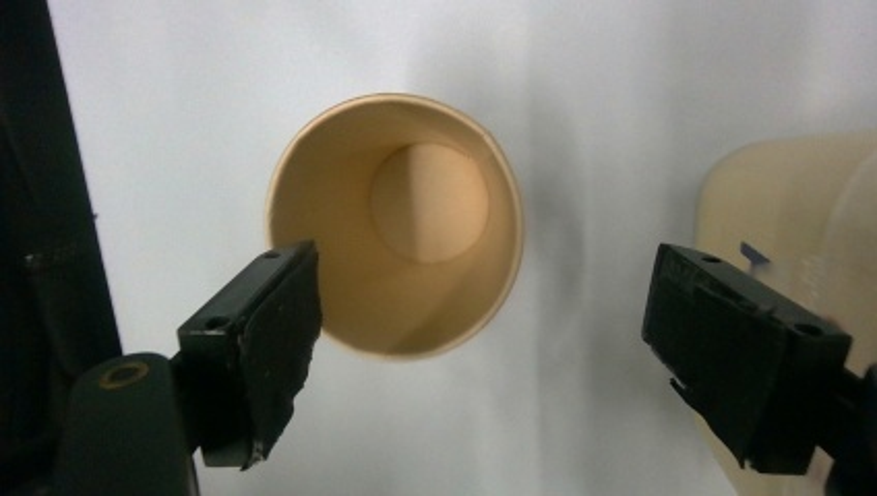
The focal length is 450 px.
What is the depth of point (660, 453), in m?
0.21
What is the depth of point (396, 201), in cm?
19.9
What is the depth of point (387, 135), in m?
0.16
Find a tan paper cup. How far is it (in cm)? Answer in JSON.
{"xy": [394, 189], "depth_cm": 19.8}
